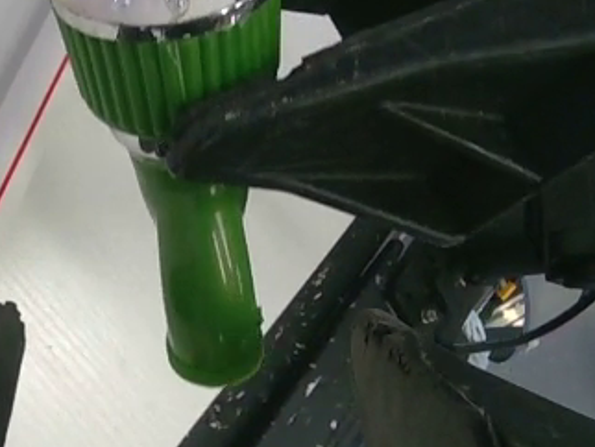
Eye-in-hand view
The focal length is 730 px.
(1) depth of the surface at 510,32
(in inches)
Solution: I'd say 5 in.
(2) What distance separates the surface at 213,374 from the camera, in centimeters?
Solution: 15 cm.
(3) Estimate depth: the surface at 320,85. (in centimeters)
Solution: I'd estimate 11 cm.
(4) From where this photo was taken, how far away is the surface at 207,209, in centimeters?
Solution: 13 cm or so.
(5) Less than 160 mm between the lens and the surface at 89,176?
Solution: No.
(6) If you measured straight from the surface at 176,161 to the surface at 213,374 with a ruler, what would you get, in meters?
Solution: Straight line: 0.05 m.
